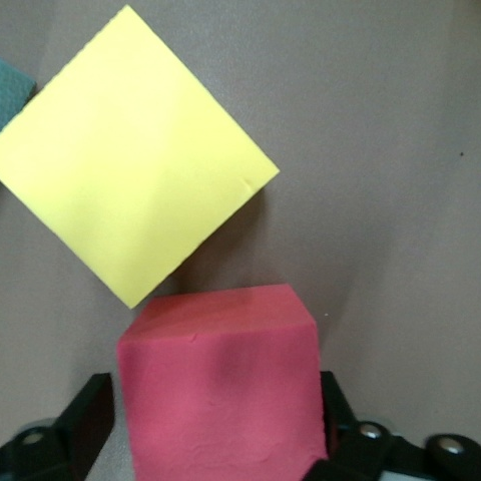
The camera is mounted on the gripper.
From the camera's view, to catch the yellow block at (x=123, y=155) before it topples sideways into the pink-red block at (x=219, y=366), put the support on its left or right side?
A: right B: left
A
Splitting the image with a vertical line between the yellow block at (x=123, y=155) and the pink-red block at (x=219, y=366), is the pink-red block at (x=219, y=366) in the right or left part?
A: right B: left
A
